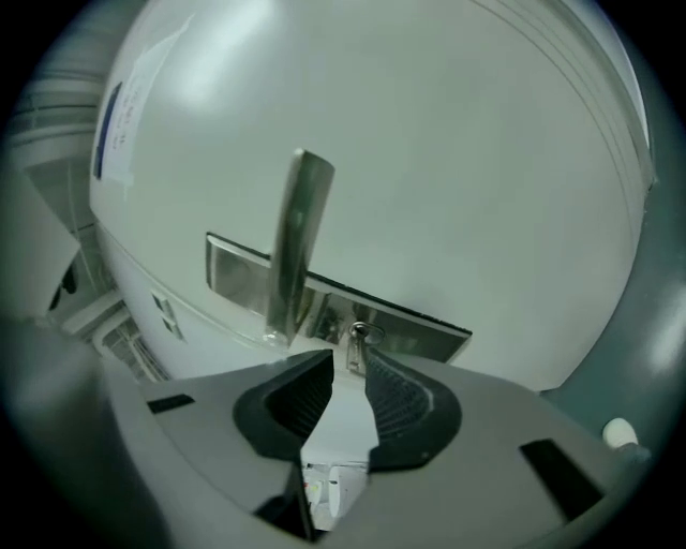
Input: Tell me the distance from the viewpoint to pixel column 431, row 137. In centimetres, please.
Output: 10.4 centimetres from the camera.
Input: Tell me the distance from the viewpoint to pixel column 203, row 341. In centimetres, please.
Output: 38.0 centimetres from the camera.
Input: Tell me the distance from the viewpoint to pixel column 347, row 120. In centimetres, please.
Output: 10.7 centimetres from the camera.
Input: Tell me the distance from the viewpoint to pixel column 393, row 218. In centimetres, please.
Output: 13.7 centimetres from the camera.
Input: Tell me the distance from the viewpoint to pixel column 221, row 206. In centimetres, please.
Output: 14.5 centimetres from the camera.
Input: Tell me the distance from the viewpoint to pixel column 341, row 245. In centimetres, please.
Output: 15.0 centimetres from the camera.
